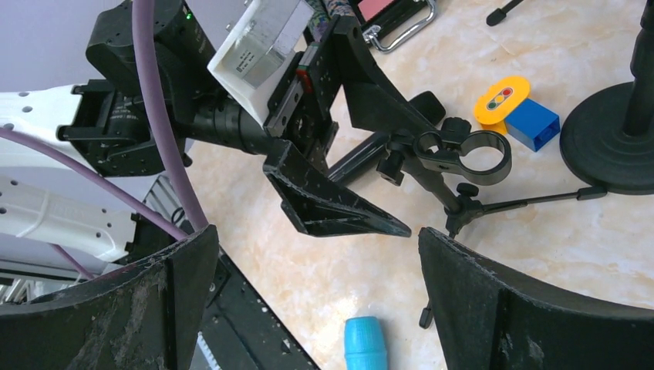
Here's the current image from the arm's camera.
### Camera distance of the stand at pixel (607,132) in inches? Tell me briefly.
11.9 inches or so.

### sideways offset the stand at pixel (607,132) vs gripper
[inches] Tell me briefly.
It comes to 10.3 inches right.

